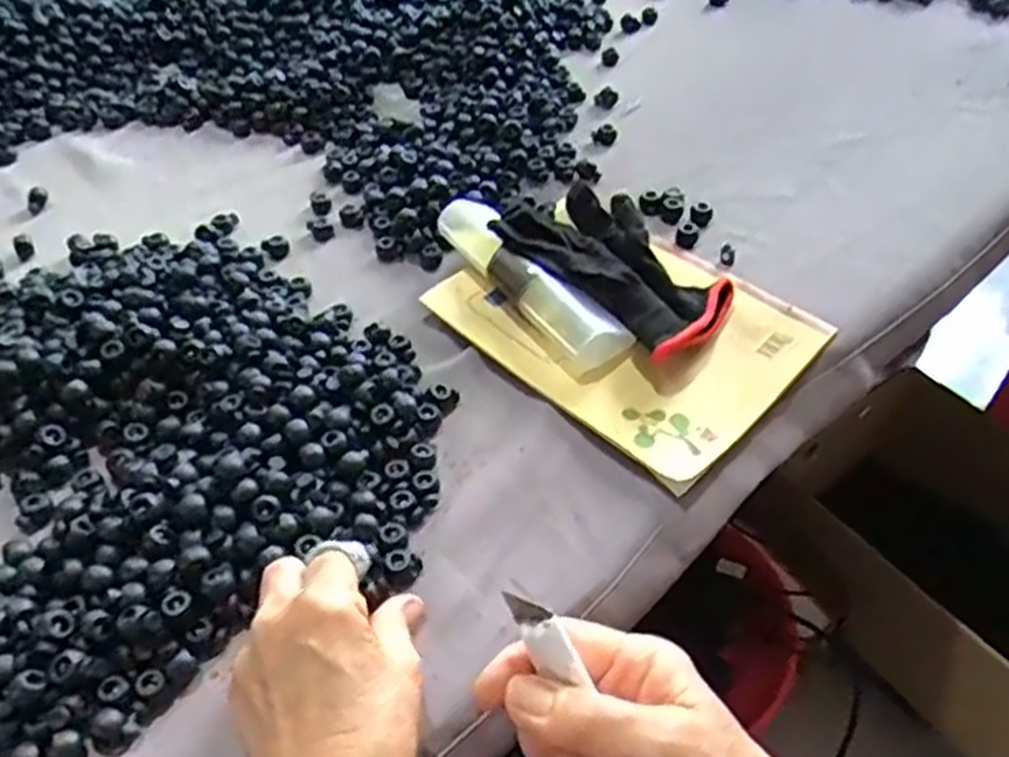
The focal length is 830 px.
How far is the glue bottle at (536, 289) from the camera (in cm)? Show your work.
Edge pixels: (443, 208), (612, 361)
Physical size ≈ 14.0 cm
Size in pixels = sqrt((612 - 443)^2 + (361 - 208)^2) = 228 px
Depth = focal length * physical size / size in pixels = 830 * 14.0 / 228 = 51.0 cm
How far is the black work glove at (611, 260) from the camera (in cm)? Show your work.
Edge pixels: (515, 205), (703, 343)
Physical size ≈ 14.3 cm
Size in pixels = sqrt((703 - 515)^2 + (343 - 205)^2) = 233 px
Depth = focal length * physical size / size in pixels = 830 * 14.3 / 233 = 50.9 cm
